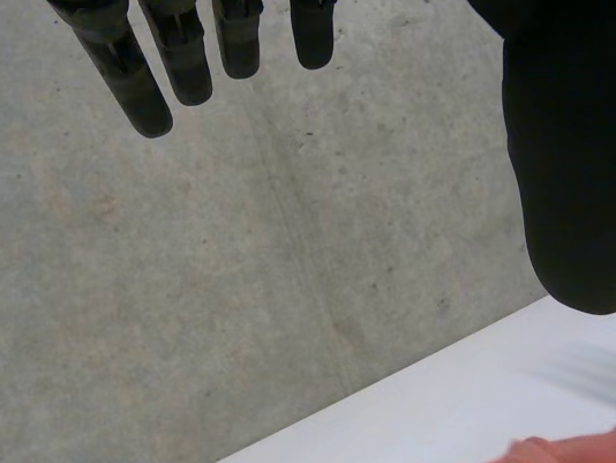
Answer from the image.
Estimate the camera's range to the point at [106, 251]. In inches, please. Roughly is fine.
26 inches.
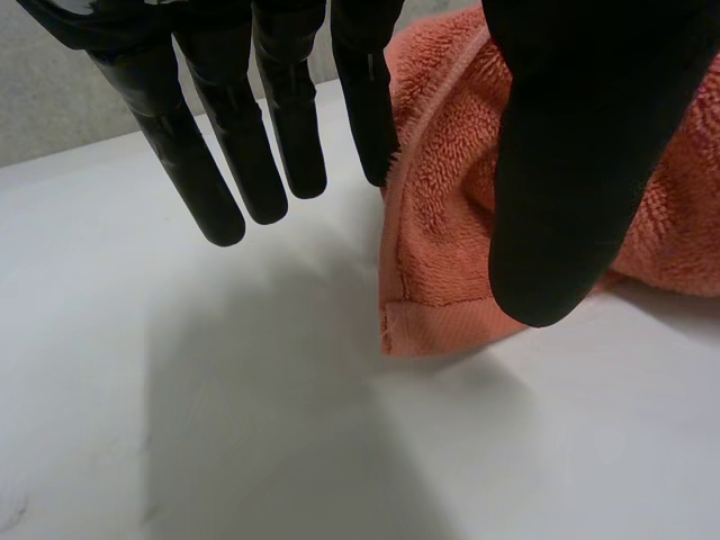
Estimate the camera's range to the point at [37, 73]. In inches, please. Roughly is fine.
21 inches.
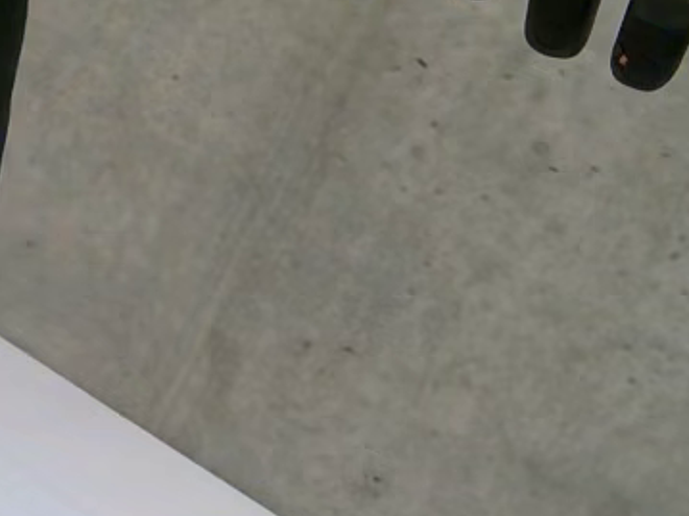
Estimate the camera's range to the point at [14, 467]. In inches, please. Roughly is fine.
23 inches.
